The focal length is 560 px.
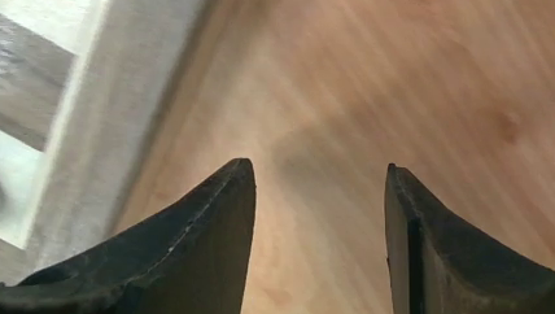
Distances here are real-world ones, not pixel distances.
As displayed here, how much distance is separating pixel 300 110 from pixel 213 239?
0.059 meters

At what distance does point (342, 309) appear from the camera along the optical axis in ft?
0.597

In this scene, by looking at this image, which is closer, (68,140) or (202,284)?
(202,284)

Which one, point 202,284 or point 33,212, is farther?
point 33,212

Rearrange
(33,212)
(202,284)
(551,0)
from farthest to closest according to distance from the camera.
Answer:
(33,212)
(551,0)
(202,284)

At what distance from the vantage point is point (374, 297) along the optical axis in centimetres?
17.7

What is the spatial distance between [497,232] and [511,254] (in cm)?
8.1

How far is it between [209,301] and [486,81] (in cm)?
8.8

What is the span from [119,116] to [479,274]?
9.6 cm

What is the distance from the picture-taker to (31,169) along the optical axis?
0.499ft

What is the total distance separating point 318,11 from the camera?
0.143 m

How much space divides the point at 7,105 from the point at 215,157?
56 millimetres

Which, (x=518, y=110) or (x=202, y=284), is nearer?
(x=202, y=284)

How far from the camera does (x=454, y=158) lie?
0.151 metres

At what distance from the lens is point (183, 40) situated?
127 mm

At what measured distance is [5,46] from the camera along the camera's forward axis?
138 millimetres

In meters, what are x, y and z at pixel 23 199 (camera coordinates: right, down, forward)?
(-0.066, 0.011, 0.157)

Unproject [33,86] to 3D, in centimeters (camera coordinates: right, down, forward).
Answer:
(-5.9, -1.8, 14.1)

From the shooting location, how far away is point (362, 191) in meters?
0.162

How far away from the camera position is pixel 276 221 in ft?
0.568

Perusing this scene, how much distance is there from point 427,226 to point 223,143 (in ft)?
0.271

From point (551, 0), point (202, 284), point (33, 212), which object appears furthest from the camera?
point (33, 212)

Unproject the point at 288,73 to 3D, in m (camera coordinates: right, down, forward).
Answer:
(0.003, -0.023, 0.152)
